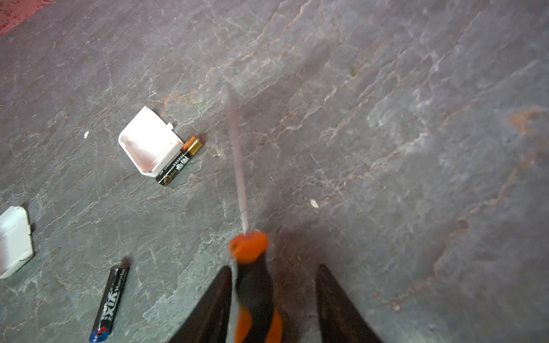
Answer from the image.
Which way and how far, horizontally and vertically, to line the fingers up with the gold-ended battery near (179,160) (cm)?
Answer:
left 7.0, then up 2.4
Would a 5 centimetres advance of the TCP along its approach vector fall short of the gold-ended battery near (179,160)? (yes/no)
Answer:
Yes.
